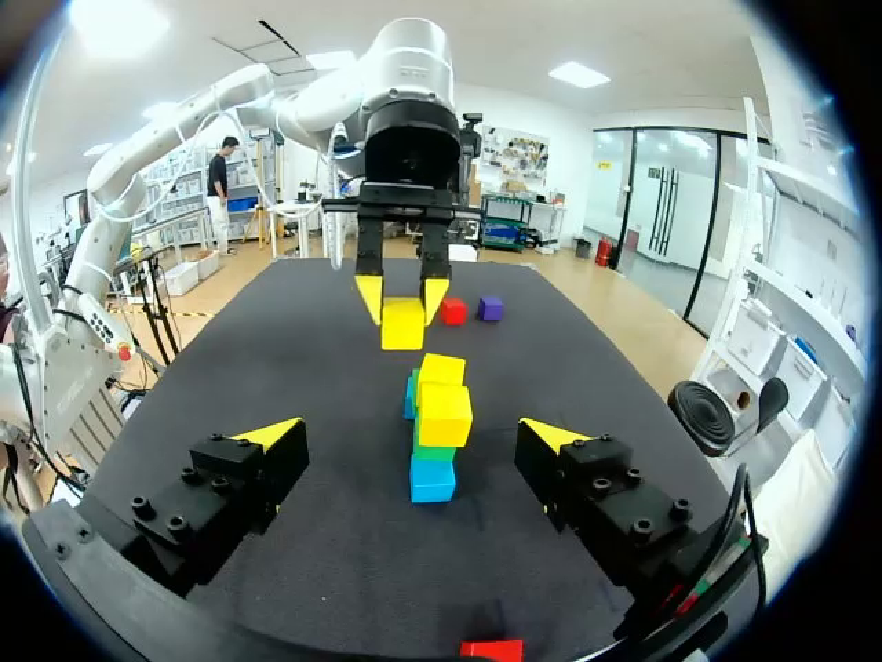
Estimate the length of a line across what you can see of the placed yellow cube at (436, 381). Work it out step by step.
Real size ~ 2.9 cm
Edge pixels: (418, 378), (460, 385)
Size in pixels = sqrt((460 - 418)**2 + (385 - 378)**2) = 43 px
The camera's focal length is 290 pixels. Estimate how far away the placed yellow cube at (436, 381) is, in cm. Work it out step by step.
Depth = focal length * real size / size in pixels = 290 * 2.9 / 43 = 19.6 cm
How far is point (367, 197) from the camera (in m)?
0.214
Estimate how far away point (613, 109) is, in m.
2.890
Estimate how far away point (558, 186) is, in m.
4.156
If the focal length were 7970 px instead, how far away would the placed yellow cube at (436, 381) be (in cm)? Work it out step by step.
Depth = focal length * real size / size in pixels = 7970 * 2.9 / 43 = 537.5 cm
